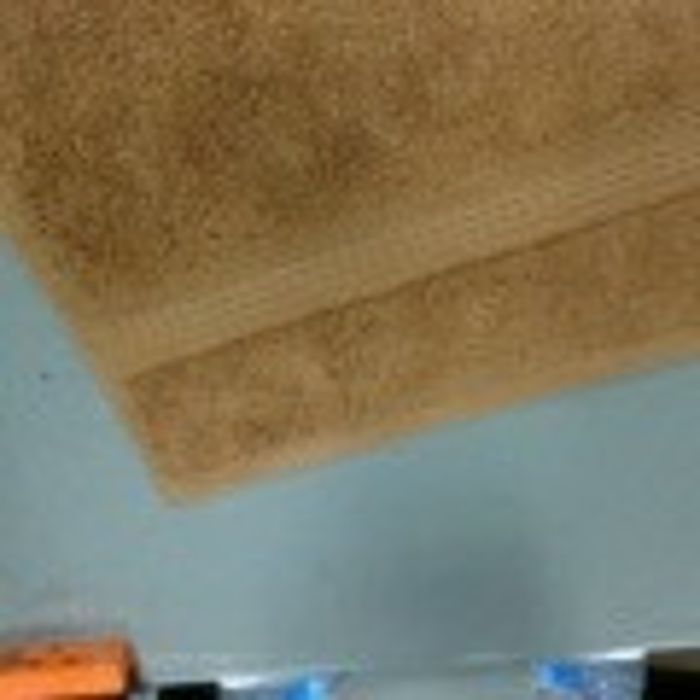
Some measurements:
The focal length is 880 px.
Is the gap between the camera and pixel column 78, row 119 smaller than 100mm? nope
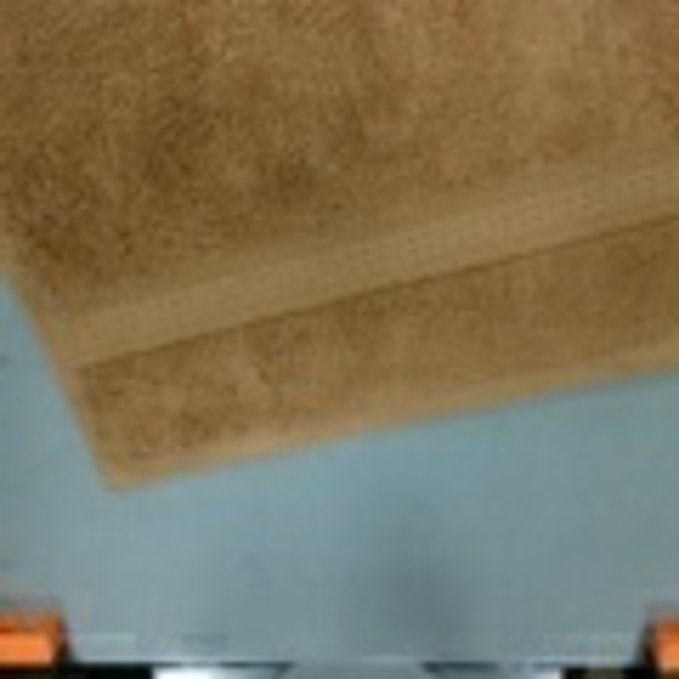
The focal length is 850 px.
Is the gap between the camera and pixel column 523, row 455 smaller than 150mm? nope
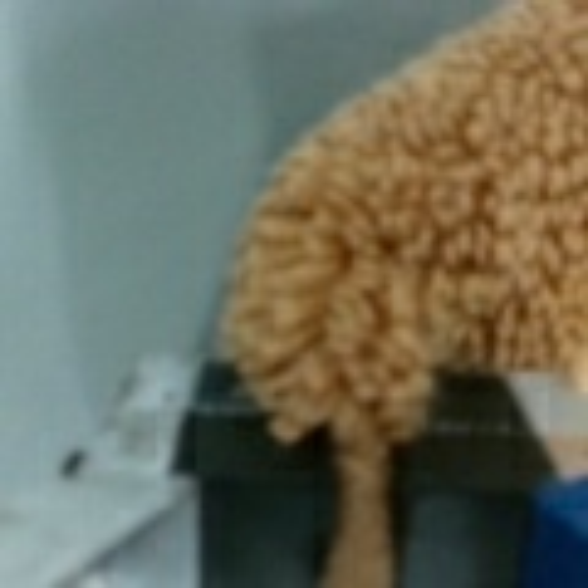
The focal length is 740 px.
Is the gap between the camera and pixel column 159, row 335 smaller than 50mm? nope
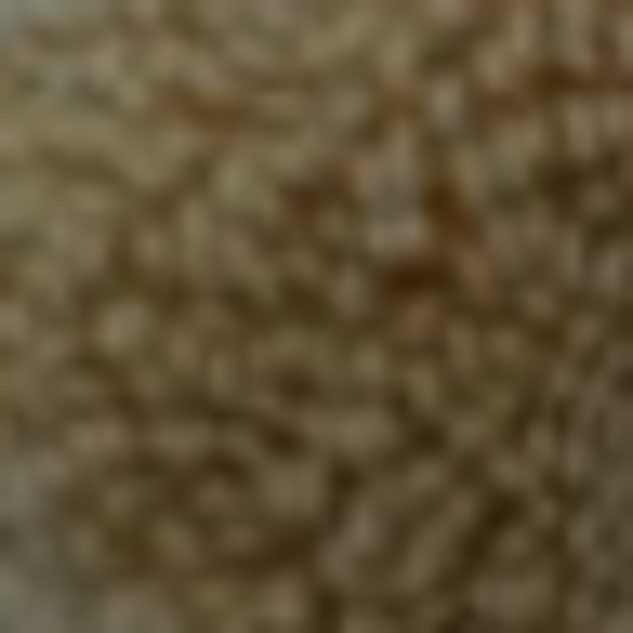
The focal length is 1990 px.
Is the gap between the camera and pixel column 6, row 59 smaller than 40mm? nope
